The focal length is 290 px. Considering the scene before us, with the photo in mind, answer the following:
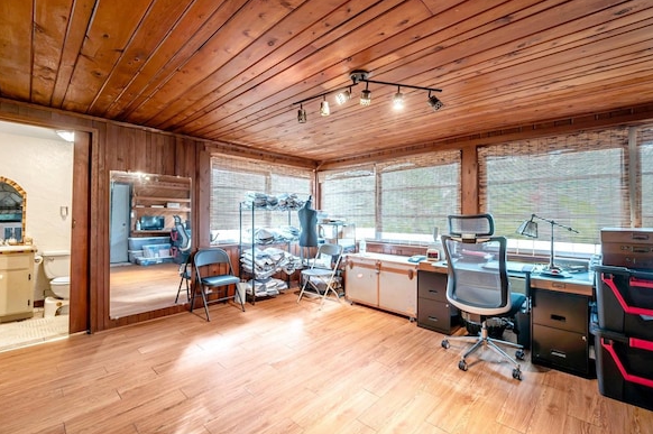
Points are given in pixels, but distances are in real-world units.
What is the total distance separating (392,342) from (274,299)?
210 centimetres

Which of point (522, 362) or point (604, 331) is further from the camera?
point (522, 362)

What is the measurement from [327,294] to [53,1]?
4.19 m

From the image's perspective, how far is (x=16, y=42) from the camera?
6.05 ft

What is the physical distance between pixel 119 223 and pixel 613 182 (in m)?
5.37

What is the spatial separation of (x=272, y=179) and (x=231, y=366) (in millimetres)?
3119

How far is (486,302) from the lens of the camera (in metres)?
2.46

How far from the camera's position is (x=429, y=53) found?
1888mm

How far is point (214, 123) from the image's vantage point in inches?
137

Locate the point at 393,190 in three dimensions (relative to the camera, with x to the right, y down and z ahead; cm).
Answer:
(106, -43, 456)

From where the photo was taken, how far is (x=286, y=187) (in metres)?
5.24

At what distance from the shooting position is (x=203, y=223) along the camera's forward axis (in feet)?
13.6

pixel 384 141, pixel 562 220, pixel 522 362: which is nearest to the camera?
pixel 522 362

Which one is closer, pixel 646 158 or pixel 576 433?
pixel 576 433

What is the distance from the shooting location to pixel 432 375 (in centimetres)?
239

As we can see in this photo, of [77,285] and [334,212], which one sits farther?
[334,212]

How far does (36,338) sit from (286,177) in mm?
3682

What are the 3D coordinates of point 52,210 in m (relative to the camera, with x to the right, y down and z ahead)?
(-3.75, -0.09, 4.12)

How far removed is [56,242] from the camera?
415 cm

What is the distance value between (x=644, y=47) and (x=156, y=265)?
4.95 m

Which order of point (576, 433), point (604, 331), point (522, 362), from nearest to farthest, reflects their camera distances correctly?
point (576, 433) < point (604, 331) < point (522, 362)

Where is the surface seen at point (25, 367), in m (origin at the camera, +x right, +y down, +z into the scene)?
(-2.55, 1.28, 2.57)

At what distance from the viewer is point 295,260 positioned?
4802 millimetres
